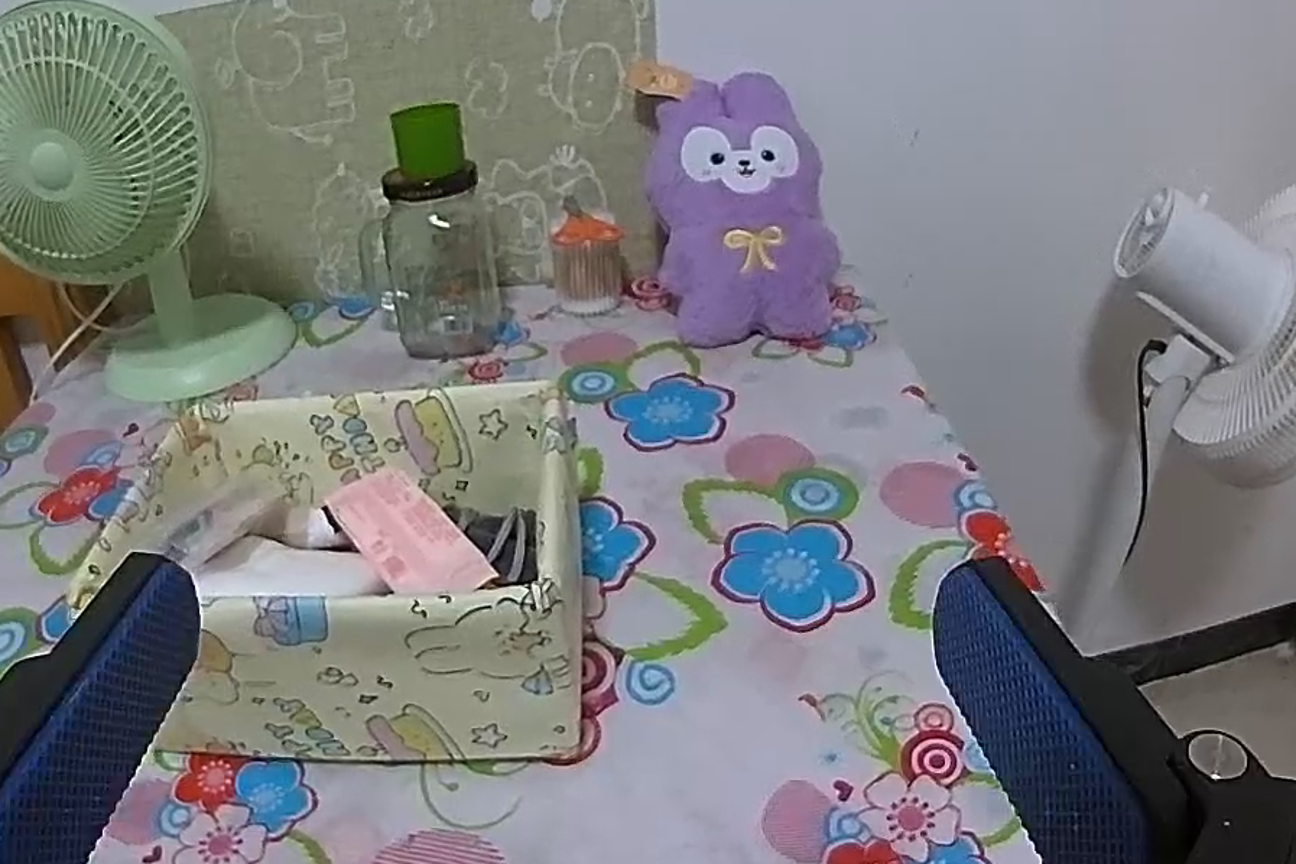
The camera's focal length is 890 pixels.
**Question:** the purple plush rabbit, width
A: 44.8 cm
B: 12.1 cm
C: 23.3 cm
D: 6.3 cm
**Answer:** B

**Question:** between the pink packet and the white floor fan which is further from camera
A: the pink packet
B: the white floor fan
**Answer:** B

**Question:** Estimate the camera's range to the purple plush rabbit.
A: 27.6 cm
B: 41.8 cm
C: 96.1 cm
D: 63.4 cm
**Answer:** D

